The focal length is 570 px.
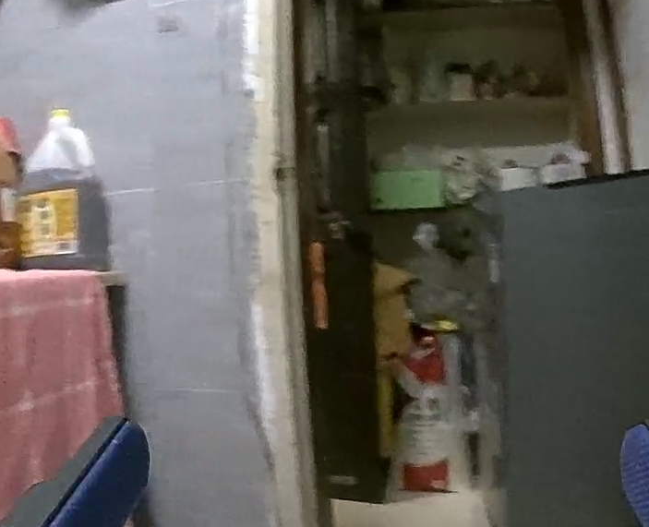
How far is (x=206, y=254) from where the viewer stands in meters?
0.802

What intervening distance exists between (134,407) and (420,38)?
1722mm

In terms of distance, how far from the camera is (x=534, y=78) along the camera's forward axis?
189.8cm

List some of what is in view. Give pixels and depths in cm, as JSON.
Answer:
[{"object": "open doorway", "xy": [458, 195], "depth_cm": 185.4}, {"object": "grey cabinet", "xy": [604, 351], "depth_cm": 102.7}]

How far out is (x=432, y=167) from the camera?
6.555 feet

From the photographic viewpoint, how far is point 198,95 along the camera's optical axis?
0.801 metres

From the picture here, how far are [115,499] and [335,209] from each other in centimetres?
154.2

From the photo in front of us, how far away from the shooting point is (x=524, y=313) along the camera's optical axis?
3.456 ft

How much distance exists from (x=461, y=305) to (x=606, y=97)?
0.898 metres

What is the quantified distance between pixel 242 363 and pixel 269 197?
236 mm

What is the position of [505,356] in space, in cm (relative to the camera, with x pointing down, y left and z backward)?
(18.6, -35.5, -107.1)

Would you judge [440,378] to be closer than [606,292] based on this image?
No

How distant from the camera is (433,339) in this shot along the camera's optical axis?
1681 mm

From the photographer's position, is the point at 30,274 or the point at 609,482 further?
the point at 609,482

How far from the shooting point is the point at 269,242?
0.791 m

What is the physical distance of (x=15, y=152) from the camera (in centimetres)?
83.6

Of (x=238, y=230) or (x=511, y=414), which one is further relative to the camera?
(x=511, y=414)

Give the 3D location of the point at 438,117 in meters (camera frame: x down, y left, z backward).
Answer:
(-0.533, -0.413, -1.996)
